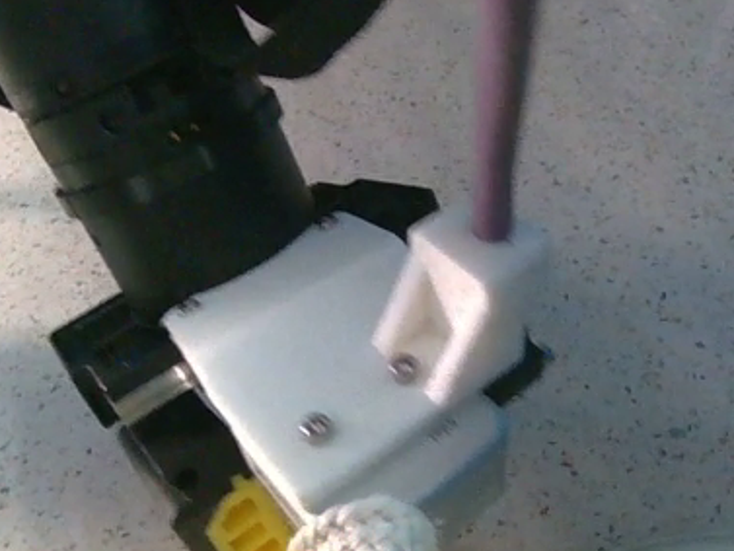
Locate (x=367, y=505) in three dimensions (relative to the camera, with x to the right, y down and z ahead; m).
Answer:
(0.000, 0.021, 0.069)

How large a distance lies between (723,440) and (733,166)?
13.9 cm

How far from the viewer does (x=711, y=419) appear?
0.864 ft

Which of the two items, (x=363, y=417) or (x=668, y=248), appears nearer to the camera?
(x=363, y=417)

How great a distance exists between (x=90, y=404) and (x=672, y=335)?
21.0 cm

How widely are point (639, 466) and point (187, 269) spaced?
169 mm

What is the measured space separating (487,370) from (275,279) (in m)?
0.057

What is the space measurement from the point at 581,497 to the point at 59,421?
8.04 inches

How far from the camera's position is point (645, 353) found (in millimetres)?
285

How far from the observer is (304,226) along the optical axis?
0.187 m

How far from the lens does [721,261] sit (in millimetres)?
308

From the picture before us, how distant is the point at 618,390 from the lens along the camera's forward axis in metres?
0.276

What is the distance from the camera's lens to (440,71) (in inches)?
16.63

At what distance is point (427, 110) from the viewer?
0.402 m

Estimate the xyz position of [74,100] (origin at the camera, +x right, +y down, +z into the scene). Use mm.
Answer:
(-63, -37, 163)

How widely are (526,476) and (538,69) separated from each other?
234mm

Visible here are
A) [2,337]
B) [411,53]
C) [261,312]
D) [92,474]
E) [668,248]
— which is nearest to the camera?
[261,312]

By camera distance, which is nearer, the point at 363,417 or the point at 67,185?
the point at 363,417

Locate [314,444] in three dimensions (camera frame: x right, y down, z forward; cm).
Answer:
(-0.9, 3.0, 13.3)

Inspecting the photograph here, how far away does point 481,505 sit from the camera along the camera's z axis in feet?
0.492

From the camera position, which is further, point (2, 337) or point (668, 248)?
point (2, 337)

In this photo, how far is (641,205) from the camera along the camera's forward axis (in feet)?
1.099

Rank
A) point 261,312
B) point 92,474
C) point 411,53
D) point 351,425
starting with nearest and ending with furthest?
point 351,425
point 261,312
point 92,474
point 411,53
